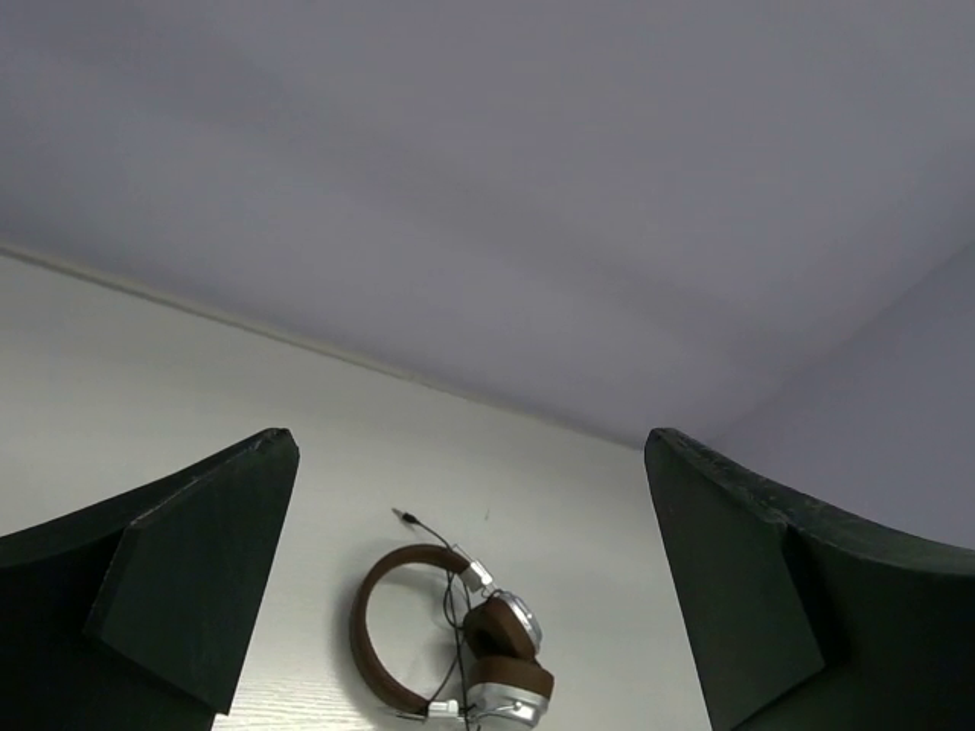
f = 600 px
How far is it, along the gripper's heading, from the fingertips to the headphones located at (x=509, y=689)? In cm, please. Format: JSON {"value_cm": 2.8}
How far is it, along the gripper's heading, from the fingertips to the brown headband located at (x=390, y=692)? In cm, please. Format: JSON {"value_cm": 2.4}
Work out how far left or right the headphones is from the claw. In cm, please. Format: JSON Count right as positive. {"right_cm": 2.1}
